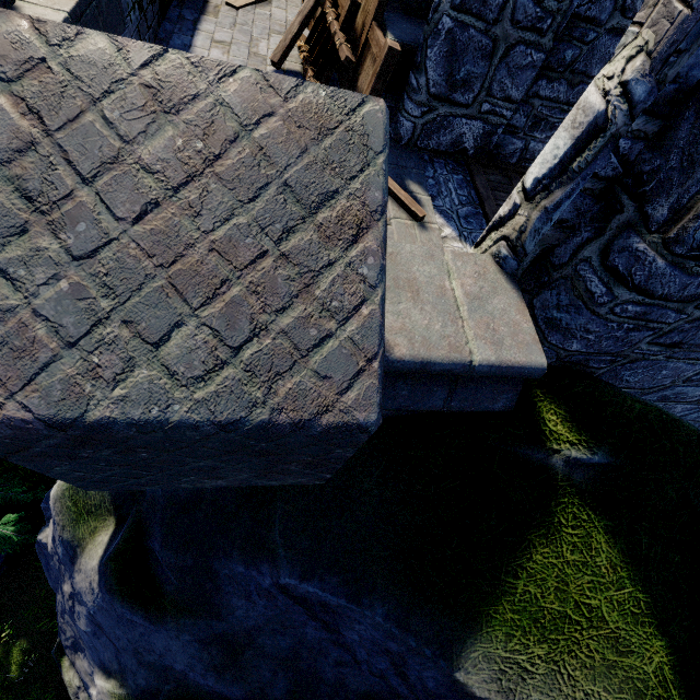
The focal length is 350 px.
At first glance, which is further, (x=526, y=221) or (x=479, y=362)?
(x=526, y=221)

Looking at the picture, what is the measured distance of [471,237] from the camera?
14.8 feet

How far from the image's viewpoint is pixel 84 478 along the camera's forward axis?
1.63 m

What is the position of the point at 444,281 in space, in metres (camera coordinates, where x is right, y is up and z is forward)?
(0.65, 0.47, 2.42)

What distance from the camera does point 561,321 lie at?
2414 mm

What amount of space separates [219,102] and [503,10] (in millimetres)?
4390

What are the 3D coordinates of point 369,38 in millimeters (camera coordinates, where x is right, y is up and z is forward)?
(249, 4049, 4555)

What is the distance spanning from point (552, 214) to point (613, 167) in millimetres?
361

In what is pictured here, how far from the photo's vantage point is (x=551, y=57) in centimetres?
436

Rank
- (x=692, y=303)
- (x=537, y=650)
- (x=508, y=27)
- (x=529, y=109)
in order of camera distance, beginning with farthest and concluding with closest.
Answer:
(x=529, y=109)
(x=508, y=27)
(x=537, y=650)
(x=692, y=303)

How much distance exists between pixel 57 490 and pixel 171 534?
2.45 meters

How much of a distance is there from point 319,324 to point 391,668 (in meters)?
3.51

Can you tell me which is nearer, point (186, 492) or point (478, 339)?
point (478, 339)

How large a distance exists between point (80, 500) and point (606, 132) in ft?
21.7

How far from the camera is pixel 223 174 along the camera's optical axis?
1226mm

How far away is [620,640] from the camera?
94.8 inches

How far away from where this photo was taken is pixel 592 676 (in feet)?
7.98

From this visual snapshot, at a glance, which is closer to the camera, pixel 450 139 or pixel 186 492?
pixel 186 492

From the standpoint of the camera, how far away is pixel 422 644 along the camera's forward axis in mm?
2699

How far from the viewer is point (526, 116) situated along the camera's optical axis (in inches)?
195

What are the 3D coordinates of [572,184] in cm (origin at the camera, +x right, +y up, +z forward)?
(132, 98, 208)

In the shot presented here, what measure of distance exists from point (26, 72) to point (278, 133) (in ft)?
2.58

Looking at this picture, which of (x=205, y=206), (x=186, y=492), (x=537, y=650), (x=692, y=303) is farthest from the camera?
(x=186, y=492)
